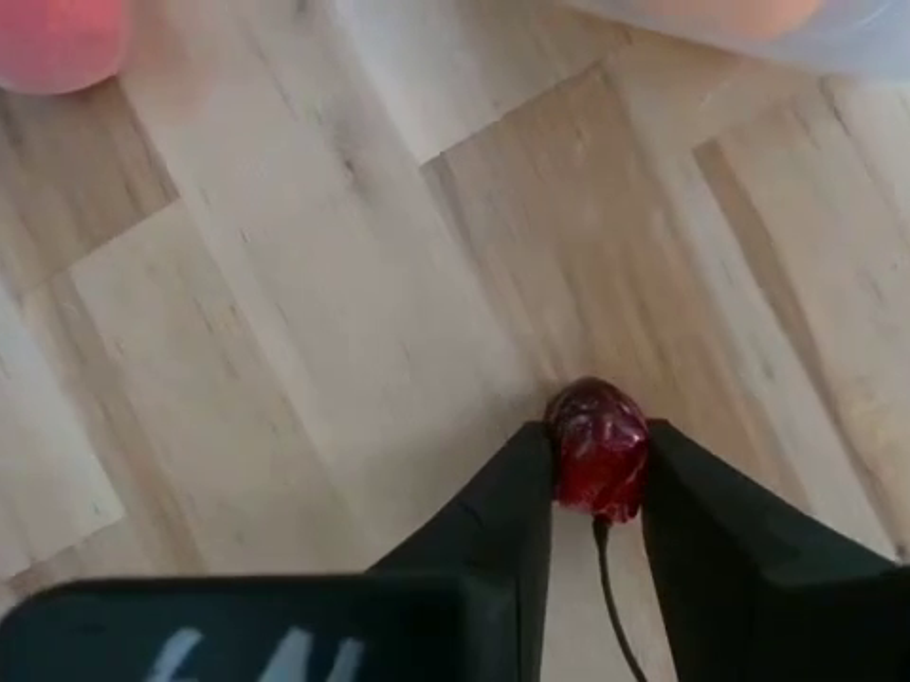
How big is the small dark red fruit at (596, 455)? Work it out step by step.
Real size: about 2.3 cm
Edge pixels: (596, 379), (596, 516)
Size in the image = 516 - 379 = 137 px
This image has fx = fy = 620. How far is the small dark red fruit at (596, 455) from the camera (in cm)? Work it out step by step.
Depth = focal length * real size / size in the image = 620 * 2.3 / 137 = 10.4 cm
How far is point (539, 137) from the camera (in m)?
0.111
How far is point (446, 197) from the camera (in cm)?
11.4
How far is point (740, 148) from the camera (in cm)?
10.7
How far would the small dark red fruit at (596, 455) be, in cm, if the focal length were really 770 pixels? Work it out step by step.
Depth = focal length * real size / size in the image = 770 * 2.3 / 137 = 12.9 cm
